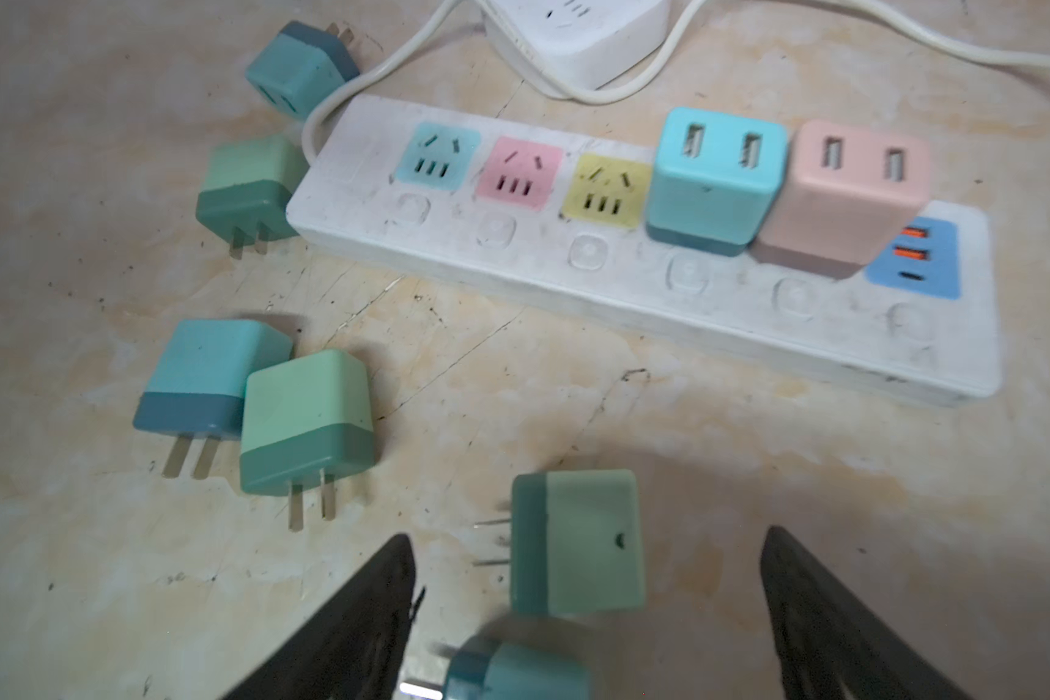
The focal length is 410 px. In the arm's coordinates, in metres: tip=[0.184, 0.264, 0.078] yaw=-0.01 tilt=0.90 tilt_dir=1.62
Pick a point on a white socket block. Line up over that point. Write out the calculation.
White socket block: at (904, 344)
Going straight down, the gripper lands at: (590, 549)
Error right in the picture ≈ 0.116 m
Error up in the picture ≈ 0.063 m
Picture right, in the arm's axes = (cos(yaw), sin(yaw)) = (cos(-0.01), sin(-0.01)) = (1.000, -0.010)
Picture up, in the arm's axes = (-sin(yaw), cos(yaw)) = (0.010, 1.000)
Move = error right · picture right + error up · picture up = 0.116 · (1.000, -0.010) + 0.063 · (0.010, 1.000) = (0.117, 0.062) m
New position = tip + move = (0.184, 0.264) + (0.117, 0.062) = (0.301, 0.326) m
Length of the move = √(0.117² + 0.062²) = 0.132 m
Lined up before the move (within 0.02 m)? 0.132 ≥ 0.02, so no
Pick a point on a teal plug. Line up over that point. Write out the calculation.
Teal plug: at (305, 64)
Going straight down, the gripper lands at: (590, 549)
Error right in the picture ≈ -0.160 m
Error up in the picture ≈ 0.231 m
Picture right, in the arm's axes = (cos(yaw), sin(yaw)) = (cos(-0.01), sin(-0.01)) = (1.000, -0.010)
Picture up, in the arm's axes = (-sin(yaw), cos(yaw)) = (0.010, 1.000)
Move = error right · picture right + error up · picture up = -0.160 · (1.000, -0.010) + 0.231 · (0.010, 1.000) = (-0.158, 0.233) m
New position = tip + move = (0.184, 0.264) + (-0.158, 0.233) = (0.026, 0.497) m
Length of the move = √((-0.158)² + 0.233²) = 0.282 m
Lined up before the move (within 0.02 m)? 0.282 ≥ 0.02, so no
